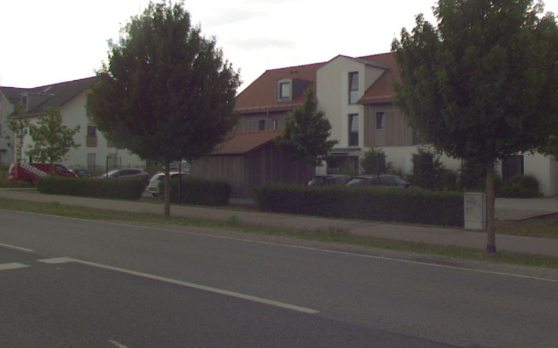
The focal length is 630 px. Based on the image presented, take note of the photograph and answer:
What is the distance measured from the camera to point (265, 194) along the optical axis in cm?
2650

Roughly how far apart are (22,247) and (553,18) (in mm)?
10728

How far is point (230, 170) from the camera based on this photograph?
30.6m

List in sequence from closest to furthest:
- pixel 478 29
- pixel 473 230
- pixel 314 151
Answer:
pixel 478 29, pixel 473 230, pixel 314 151

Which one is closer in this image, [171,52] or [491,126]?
[491,126]

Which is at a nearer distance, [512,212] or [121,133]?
[121,133]

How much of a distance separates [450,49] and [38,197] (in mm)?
33013

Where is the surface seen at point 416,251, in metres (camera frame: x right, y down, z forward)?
(3.20, 1.74, 14.54)

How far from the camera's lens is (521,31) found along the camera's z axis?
38.7ft

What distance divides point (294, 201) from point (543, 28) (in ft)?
46.4

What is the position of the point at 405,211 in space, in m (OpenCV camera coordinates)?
(4.38, 1.25, 21.61)

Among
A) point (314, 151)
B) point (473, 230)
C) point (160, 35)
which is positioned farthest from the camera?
point (314, 151)

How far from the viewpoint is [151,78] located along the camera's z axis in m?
19.8

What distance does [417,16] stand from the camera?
42.5ft

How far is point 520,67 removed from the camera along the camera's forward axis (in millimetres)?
11710

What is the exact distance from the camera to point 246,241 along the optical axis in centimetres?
1350

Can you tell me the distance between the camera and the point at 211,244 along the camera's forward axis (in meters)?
12.0

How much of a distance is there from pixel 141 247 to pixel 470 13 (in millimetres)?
8114

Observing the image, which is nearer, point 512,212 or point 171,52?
point 171,52

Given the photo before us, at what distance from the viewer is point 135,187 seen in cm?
3389

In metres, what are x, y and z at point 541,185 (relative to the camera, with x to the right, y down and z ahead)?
(14.49, 0.64, 34.00)

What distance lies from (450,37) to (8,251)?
8959 mm

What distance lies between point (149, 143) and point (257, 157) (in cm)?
1041
